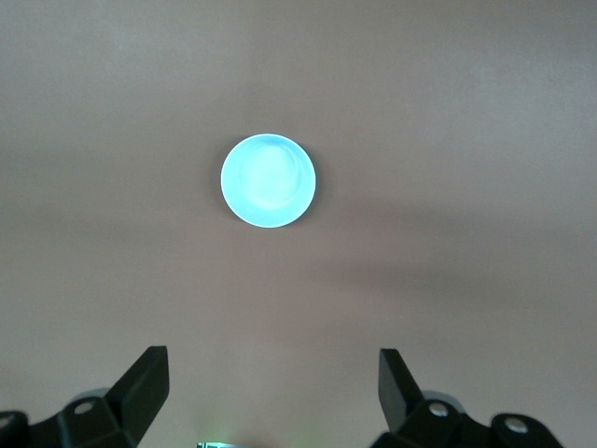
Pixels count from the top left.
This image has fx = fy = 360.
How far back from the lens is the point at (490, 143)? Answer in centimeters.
48.6 cm
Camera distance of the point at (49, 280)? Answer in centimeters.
53.9 cm
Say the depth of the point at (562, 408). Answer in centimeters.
61.9 cm
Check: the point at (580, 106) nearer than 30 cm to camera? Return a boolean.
false
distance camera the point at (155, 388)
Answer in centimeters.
13.7 cm
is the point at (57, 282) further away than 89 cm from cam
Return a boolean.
false
